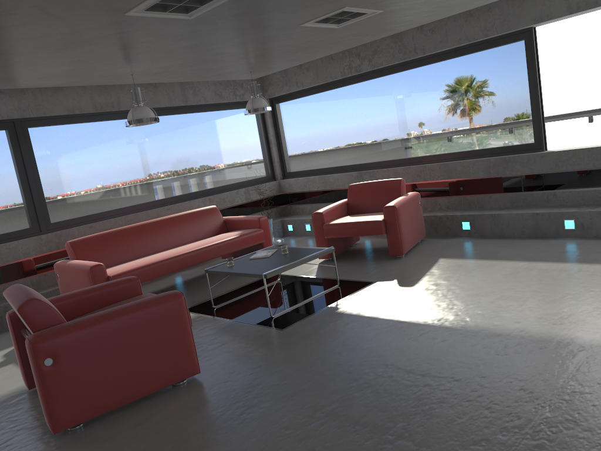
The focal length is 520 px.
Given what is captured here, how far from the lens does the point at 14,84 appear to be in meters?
5.38

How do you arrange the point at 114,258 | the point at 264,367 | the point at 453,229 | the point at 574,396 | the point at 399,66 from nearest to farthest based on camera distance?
the point at 574,396 → the point at 264,367 → the point at 114,258 → the point at 453,229 → the point at 399,66

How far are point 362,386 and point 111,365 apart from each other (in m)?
1.64

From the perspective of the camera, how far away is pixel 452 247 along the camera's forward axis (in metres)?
6.43

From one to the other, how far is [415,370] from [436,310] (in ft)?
3.65

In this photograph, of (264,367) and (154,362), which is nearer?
(154,362)

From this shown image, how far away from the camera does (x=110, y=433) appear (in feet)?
10.6

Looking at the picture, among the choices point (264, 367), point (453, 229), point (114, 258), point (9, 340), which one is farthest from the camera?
point (453, 229)

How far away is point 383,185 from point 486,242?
1.54m

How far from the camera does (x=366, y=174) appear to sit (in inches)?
325

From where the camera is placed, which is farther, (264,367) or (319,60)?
(319,60)

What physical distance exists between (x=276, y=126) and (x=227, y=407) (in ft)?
22.8

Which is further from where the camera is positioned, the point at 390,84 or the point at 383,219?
the point at 390,84

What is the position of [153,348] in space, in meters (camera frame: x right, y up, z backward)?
(-1.01, -0.85, -3.58)

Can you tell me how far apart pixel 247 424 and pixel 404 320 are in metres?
1.72

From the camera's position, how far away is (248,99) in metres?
9.16

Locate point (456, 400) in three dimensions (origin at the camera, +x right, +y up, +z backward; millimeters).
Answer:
(877, -986, -2929)

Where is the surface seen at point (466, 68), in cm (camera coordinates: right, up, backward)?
(222, 209, -694)

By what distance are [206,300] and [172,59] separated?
265cm

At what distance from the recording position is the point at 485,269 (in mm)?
5283

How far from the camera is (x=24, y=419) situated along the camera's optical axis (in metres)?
3.63

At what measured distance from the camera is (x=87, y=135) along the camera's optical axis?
7.27 meters

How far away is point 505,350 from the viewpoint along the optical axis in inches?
136
